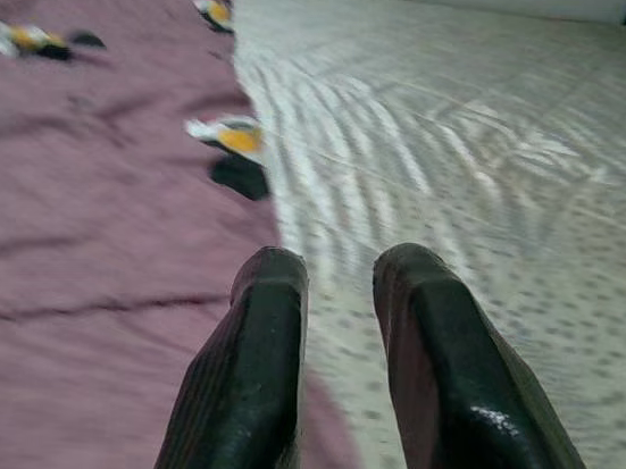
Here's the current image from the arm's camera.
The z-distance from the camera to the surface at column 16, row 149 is 36.0 centimetres.
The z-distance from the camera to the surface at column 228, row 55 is 66.9 centimetres.
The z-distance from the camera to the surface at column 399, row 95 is 65.9 centimetres.
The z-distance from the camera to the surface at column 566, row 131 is 63.9 centimetres.
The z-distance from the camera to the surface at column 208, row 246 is 29.4 centimetres.
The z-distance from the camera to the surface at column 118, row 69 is 52.7 centimetres.
